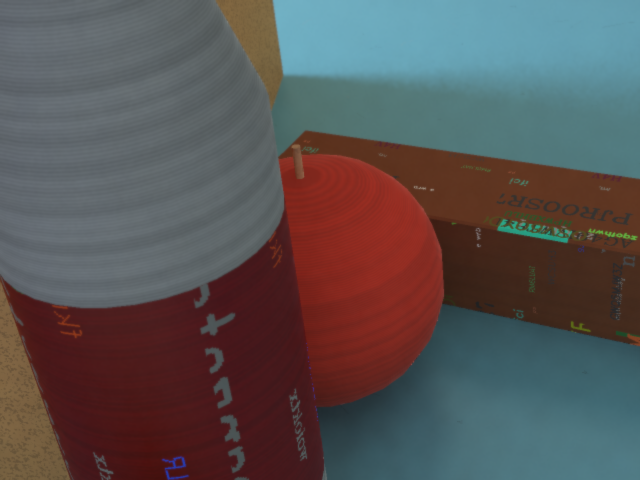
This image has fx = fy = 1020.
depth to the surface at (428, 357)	0.339m
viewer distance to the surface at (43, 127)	0.170m
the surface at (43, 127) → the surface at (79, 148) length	0.007m
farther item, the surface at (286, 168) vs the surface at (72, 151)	the surface at (286, 168)
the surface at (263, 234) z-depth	0.196m
